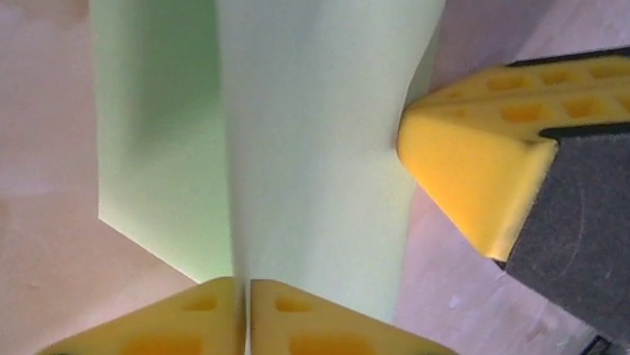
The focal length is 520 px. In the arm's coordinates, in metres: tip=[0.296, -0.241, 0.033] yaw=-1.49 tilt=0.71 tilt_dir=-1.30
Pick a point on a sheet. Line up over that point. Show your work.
Sheet: pixel (329, 34)
Spot straight below the gripper: (190, 259)
Error right in the picture ≈ 0.037 m
Error up in the picture ≈ 0.043 m
Picture right, in the arm's axes = (cos(yaw), sin(yaw)) = (cos(-1.49), sin(-1.49)) = (0.081, -0.997)
Picture up, in the arm's axes = (-sin(yaw), cos(yaw)) = (0.997, 0.081)
Move = error right × picture right + error up × picture up = 0.037 × (0.081, -0.997) + 0.043 × (0.997, 0.081) = (0.046, -0.033) m
Goal = tip + move = (0.296, -0.241) + (0.046, -0.033) = (0.342, -0.274) m
Length of the move = √(0.046² + (-0.033)²) = 0.057 m
Already lined up (within 0.02 m)? 0.057 ≥ 0.02, so no
